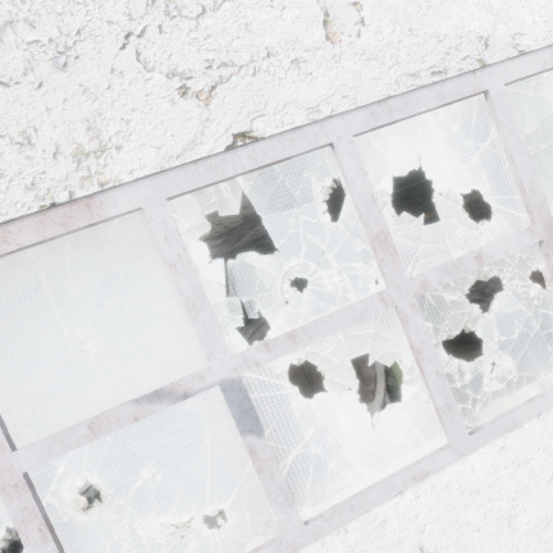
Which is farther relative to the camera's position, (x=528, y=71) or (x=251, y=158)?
(x=528, y=71)

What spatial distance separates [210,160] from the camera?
2.66 m

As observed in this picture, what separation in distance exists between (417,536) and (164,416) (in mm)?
18752

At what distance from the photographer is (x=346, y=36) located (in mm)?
2871

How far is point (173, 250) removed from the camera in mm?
2553

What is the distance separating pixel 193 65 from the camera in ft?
8.75

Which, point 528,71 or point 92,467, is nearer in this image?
point 528,71

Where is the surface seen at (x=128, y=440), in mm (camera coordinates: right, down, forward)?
(-6478, 7319, 17748)

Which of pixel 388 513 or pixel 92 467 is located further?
pixel 92 467

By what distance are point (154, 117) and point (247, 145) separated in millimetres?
574

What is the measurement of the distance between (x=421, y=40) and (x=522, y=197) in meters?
1.35

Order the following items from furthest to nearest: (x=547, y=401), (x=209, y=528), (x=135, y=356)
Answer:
(x=135, y=356) → (x=209, y=528) → (x=547, y=401)

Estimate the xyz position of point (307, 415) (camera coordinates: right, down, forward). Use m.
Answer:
(0.73, 3.20, 9.06)

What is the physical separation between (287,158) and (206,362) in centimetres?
1840

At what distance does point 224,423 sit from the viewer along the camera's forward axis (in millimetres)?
16651

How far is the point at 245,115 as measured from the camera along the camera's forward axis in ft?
8.83

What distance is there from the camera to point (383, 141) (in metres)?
11.6

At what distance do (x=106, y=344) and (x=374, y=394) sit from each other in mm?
5945

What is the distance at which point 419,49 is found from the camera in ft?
9.71

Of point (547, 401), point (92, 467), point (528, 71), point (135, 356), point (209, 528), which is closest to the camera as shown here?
point (547, 401)

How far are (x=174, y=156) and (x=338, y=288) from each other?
1955cm

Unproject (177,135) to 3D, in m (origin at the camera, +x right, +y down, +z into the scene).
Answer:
(-0.59, -0.84, 2.60)

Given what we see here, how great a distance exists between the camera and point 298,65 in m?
2.79
